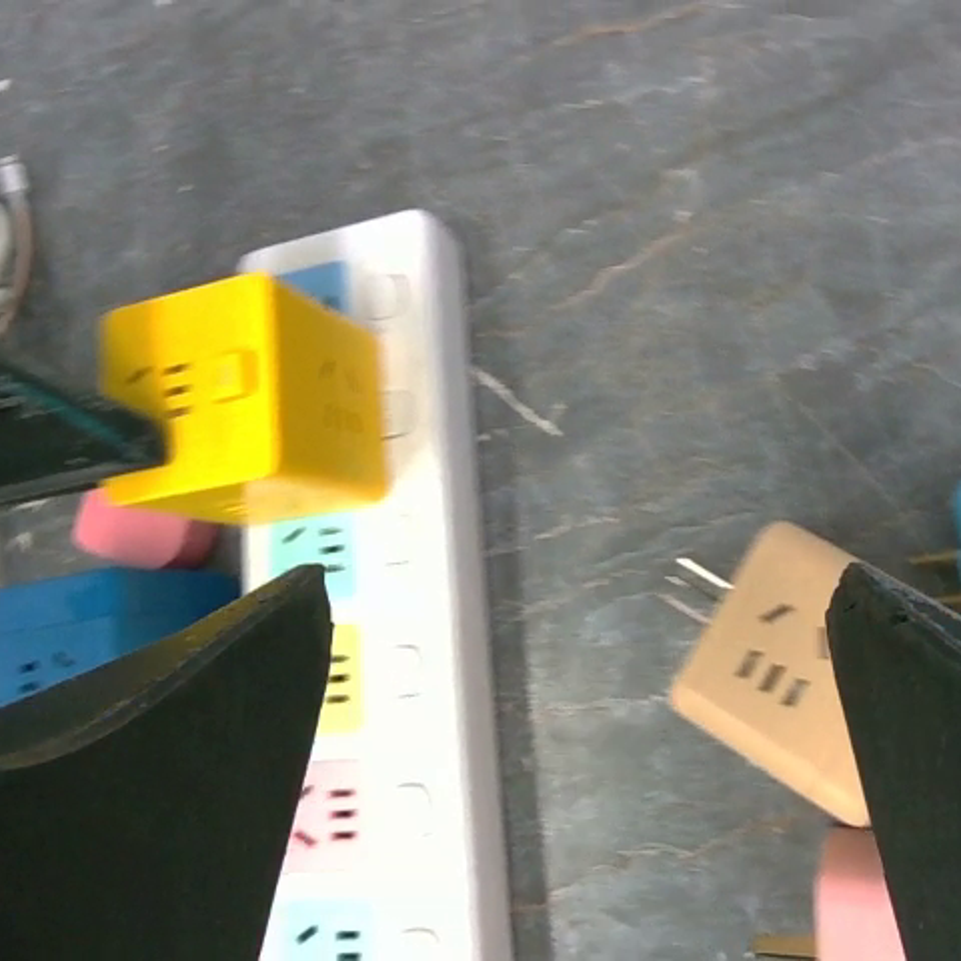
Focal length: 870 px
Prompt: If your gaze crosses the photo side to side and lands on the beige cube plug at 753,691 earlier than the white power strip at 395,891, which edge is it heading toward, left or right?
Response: Left

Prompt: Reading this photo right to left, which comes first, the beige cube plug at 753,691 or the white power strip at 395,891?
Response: The beige cube plug

